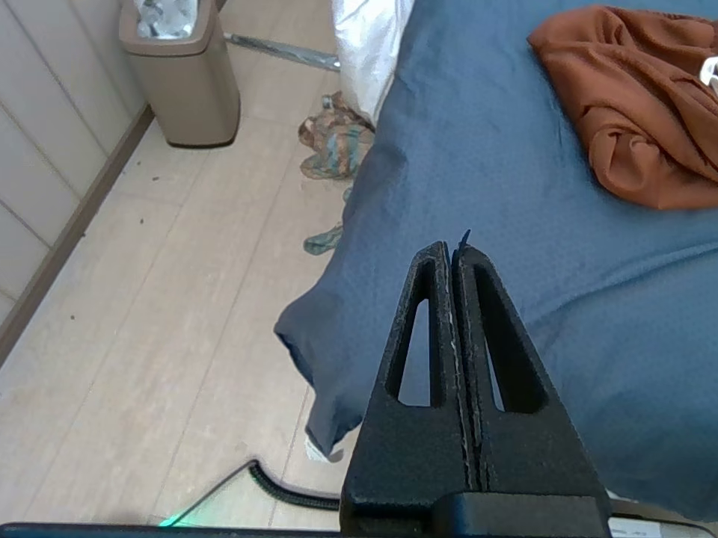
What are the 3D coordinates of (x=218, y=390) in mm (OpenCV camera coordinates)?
(-254, 222, 910)

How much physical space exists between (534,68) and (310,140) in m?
0.78

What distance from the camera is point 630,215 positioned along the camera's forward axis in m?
0.41

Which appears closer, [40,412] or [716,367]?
[716,367]

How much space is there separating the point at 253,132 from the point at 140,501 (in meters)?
0.79

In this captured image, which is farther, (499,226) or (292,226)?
(292,226)

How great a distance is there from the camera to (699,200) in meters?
0.40

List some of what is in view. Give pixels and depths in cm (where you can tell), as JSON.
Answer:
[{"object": "rust-brown shorts", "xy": [668, 104]}, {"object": "crumpled cloth", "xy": [335, 141], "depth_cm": 113.5}, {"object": "tan waste bin", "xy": [182, 75], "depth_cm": 96.2}]

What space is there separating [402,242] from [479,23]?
0.836 feet

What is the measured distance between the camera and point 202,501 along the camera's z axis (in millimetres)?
832

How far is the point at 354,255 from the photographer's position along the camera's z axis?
40.8cm

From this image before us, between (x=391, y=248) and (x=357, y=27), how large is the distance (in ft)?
2.29

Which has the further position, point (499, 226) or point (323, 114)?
point (323, 114)

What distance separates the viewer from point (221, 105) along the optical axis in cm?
103.5

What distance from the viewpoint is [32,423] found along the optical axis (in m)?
0.87

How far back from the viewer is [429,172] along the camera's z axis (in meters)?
0.41

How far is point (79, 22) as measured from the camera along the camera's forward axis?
2.530 ft

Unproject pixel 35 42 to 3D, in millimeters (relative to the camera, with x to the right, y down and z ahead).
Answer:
(-426, -300, 689)
